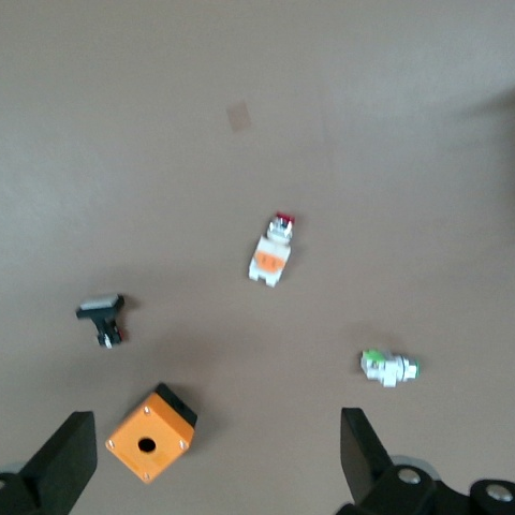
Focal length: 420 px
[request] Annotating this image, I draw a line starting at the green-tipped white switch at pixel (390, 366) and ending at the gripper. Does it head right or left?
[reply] Left.
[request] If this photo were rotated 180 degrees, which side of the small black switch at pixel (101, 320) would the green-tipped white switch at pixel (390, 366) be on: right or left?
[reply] Left.
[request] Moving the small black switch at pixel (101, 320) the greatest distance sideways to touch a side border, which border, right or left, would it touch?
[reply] Right.
